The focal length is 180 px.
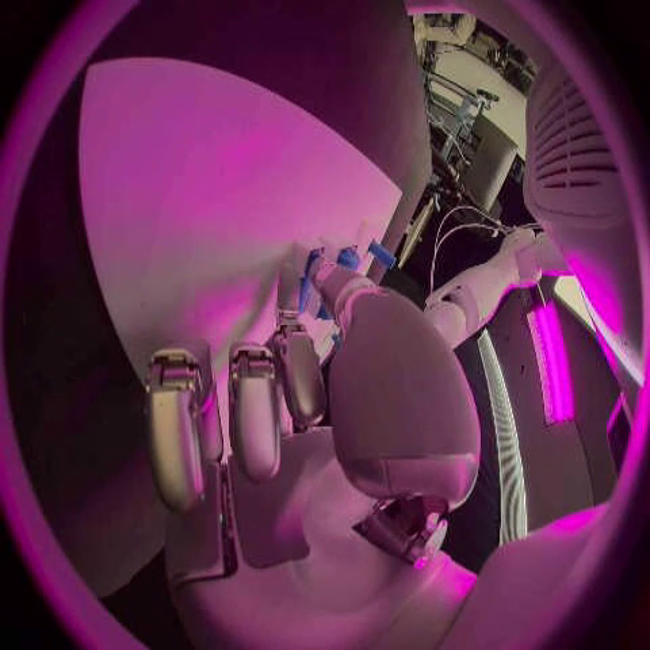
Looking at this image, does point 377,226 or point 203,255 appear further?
point 377,226

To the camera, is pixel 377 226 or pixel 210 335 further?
pixel 377 226

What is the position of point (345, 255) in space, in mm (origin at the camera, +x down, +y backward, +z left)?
(-48, -156, -22)

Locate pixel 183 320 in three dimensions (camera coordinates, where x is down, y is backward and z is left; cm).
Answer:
(-0.1, -7.8, 7.0)

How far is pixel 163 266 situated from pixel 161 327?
2.5 cm

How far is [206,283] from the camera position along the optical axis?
0.267ft

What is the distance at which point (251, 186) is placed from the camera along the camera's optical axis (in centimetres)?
7.5

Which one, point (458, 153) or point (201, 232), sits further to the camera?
point (458, 153)

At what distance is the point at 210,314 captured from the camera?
9.3cm

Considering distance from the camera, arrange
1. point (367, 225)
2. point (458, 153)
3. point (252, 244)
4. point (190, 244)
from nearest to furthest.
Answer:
point (190, 244) < point (252, 244) < point (367, 225) < point (458, 153)

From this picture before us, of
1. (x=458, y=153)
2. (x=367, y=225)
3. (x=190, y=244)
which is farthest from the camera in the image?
(x=458, y=153)

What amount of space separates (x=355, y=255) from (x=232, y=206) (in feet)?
0.39

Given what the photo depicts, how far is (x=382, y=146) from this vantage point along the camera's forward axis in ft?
0.50

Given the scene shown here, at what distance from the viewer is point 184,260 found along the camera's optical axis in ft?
0.21

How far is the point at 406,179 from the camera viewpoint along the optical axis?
28.1 centimetres

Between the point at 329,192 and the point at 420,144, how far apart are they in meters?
0.28

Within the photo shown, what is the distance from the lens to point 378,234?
0.29 m

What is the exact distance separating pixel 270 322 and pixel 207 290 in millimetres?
72

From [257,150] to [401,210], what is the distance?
1.307 feet

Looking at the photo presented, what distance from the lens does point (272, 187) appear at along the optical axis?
0.281 ft

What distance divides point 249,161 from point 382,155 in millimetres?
163

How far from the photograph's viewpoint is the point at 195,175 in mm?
51

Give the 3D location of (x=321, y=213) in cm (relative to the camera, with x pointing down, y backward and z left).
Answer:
(-6.9, -13.4, 0.0)
